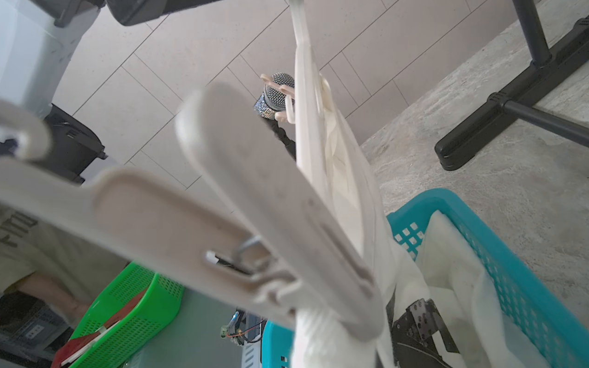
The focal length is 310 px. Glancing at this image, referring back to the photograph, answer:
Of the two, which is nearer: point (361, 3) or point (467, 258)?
point (467, 258)

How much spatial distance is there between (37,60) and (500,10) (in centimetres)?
80.8

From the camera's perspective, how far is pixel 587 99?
1.187 feet

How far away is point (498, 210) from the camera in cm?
36.5

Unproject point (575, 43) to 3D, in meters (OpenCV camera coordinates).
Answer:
(0.410, -0.191, 0.392)

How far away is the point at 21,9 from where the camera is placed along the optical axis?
27.4 centimetres

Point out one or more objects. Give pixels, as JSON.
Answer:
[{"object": "pale grey clothespin", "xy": [241, 220]}]

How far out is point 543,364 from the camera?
215 mm

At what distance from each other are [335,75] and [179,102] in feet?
1.164

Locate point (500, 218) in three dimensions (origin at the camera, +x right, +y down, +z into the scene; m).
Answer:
(0.256, 0.041, 0.356)

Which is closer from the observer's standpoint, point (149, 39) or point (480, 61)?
point (480, 61)

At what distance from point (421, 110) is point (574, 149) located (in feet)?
1.004

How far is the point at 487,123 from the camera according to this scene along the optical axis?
0.431 metres

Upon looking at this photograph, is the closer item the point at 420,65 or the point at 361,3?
the point at 361,3

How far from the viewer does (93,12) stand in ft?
0.978

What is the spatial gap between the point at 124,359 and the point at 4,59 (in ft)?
2.370

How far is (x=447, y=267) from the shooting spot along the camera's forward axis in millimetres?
291

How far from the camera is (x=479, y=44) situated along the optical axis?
664 millimetres
